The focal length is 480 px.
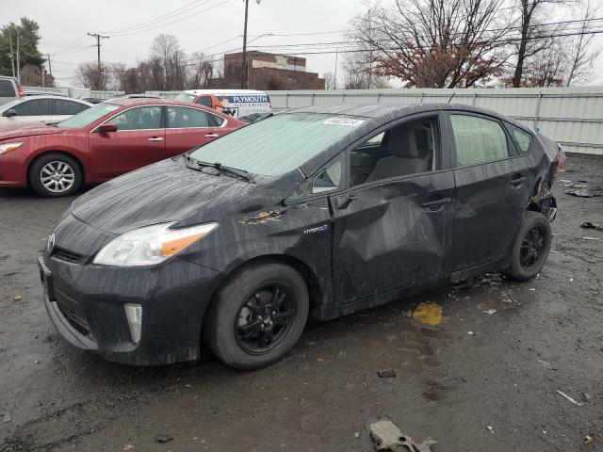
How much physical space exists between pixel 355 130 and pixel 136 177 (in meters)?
1.62

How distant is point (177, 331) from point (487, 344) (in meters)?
2.15

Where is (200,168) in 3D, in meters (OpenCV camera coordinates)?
(-0.73, -0.42, 3.50)

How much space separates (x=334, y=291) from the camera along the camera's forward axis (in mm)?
3113

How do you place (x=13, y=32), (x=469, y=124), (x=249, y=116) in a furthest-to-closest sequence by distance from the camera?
(x=13, y=32) > (x=249, y=116) > (x=469, y=124)

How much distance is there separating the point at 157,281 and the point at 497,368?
85.6 inches

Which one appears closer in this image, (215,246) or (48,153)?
(215,246)

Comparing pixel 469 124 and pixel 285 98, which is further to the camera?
pixel 285 98

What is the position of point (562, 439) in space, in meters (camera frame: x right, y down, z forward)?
(1.33, 1.09, 2.47)

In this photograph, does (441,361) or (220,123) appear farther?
(220,123)

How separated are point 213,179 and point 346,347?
4.71ft

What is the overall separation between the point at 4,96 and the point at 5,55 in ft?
244

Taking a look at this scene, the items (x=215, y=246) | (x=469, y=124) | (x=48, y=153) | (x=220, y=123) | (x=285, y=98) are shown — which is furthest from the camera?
(x=285, y=98)

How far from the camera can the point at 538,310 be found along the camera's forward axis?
13.1 ft

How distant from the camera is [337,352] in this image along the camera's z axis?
10.5ft

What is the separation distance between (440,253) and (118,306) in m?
2.26

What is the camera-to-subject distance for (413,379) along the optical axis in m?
2.96

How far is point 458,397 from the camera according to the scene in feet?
9.16

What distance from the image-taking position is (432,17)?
36688mm

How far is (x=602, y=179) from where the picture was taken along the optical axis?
10.9m

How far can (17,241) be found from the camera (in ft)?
17.8

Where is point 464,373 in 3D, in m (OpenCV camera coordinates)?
(1.02, 0.92, 3.04)

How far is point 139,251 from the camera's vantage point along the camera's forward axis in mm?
2545
